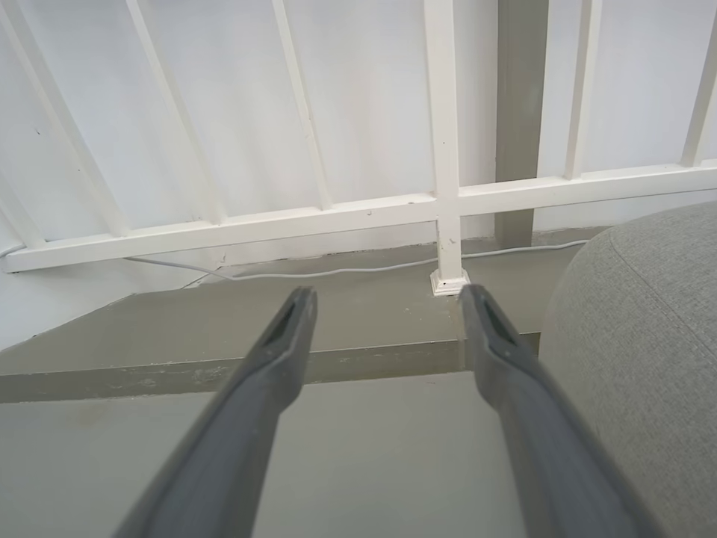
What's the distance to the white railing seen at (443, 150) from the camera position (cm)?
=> 54.4
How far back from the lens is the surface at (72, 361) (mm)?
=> 683
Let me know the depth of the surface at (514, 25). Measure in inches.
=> 24.0
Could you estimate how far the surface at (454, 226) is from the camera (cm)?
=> 60.2
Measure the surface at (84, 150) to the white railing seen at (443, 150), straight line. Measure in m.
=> 0.574
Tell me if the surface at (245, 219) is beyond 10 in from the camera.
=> Yes.
